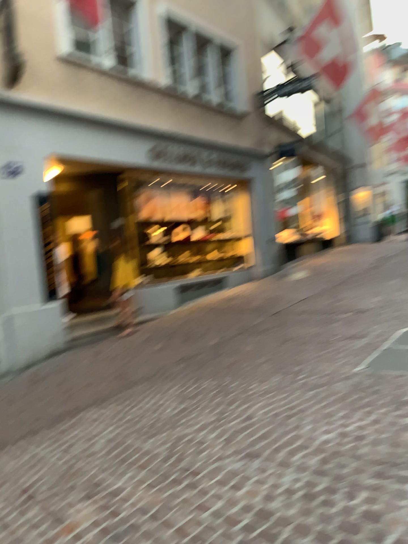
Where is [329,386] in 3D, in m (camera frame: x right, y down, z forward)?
(1.02, 0.97, 3.64)

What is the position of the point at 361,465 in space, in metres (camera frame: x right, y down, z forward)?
(0.86, 1.08, 2.45)

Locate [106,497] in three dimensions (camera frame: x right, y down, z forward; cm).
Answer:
(-58, 138, 270)

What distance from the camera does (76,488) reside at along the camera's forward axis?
2.89m

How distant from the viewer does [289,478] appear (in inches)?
97.3

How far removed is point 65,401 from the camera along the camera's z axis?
4816 millimetres

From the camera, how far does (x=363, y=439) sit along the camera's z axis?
8.87 feet

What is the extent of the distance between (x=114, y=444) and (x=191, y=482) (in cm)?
102

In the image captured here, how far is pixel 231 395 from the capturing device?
3959 millimetres

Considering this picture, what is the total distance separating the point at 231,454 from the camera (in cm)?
288

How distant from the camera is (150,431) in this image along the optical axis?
3568 mm

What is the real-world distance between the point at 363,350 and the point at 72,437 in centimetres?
278

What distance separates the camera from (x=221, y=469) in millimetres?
2721

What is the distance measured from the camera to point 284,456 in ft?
8.85
